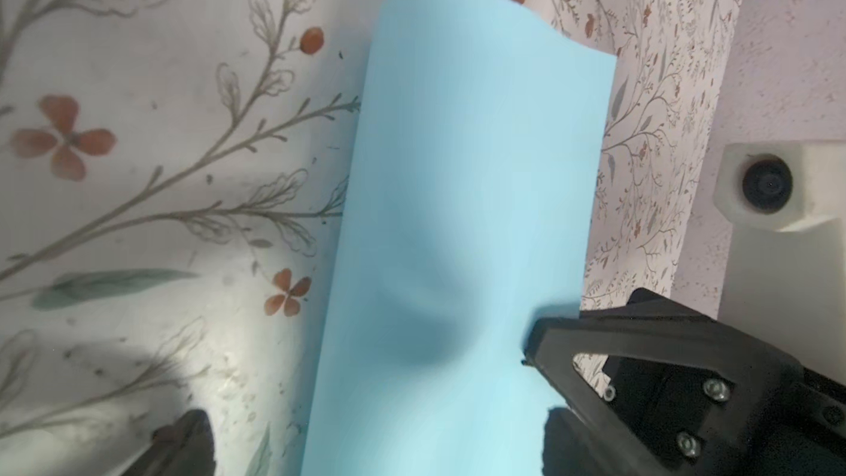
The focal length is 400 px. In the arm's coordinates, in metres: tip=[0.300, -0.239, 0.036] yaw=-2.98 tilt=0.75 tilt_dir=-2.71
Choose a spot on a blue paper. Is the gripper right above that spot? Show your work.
Blue paper: at (462, 246)
Spot straight below the gripper: (294, 356)
Gap right in the image ≈ 0.036 m
Gap up in the image ≈ 0.034 m
Image right, in the arm's axes = (cos(yaw), sin(yaw)) = (cos(-2.98), sin(-2.98)) = (-0.987, -0.161)
Image up, in the arm's axes = (-sin(yaw), cos(yaw)) = (0.161, -0.987)
Move = gap right × image right + gap up × image up = 0.036 × (-0.987, -0.161) + 0.034 × (0.161, -0.987) = (-0.030, -0.039) m
New position = tip + move = (0.300, -0.239) + (-0.030, -0.039) = (0.270, -0.278) m
Distance to move = √((-0.030)² + (-0.039)²) = 0.049 m
Lined up (within 0.02 m)? 0.049 ≥ 0.02, so no
